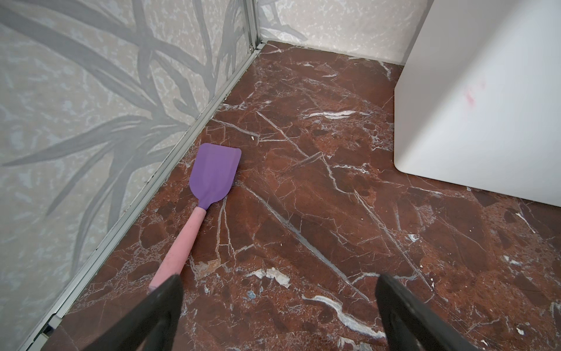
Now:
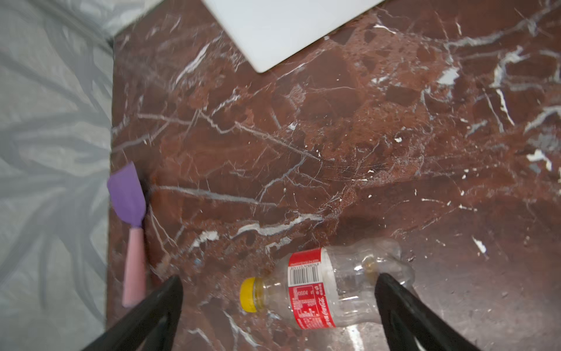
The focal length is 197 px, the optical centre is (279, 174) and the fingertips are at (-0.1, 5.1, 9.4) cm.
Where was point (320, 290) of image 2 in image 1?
out of view
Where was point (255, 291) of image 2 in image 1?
out of view
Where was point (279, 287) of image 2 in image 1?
out of view
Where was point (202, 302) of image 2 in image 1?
[234, 347]
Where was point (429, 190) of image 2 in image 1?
out of view
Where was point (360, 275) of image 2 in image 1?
out of view
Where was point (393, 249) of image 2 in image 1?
out of view
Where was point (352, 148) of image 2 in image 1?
[470, 304]
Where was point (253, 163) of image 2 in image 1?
[358, 241]
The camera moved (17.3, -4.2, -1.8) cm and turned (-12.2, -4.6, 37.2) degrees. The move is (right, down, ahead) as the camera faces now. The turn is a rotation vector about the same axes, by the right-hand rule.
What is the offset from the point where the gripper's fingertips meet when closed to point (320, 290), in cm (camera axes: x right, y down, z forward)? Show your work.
Same point in image 1: out of view, so can't triangulate
Estimated depth ≈ 16.0 cm
Right of the camera ≈ 3.4 cm
Down from the camera ≈ 8.8 cm
From the fingertips = (right, down, depth) − fingertips = (3.4, 8.8, 16.0) − (-0.1, 5.1, 9.4) = (3.5, 3.7, 6.6) cm
Would the fingertips close on that exact spot? no
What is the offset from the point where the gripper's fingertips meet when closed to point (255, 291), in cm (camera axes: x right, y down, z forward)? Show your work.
Same point in image 1: out of view, so can't triangulate
Estimated depth ≈ 19.8 cm
Right of the camera ≈ -2.4 cm
Down from the camera ≈ 11.0 cm
From the fingertips = (right, down, depth) − fingertips = (-2.4, 11.0, 19.8) − (-0.1, 5.1, 9.4) = (-2.3, 5.9, 10.4) cm
Would the fingertips close on that exact spot? no
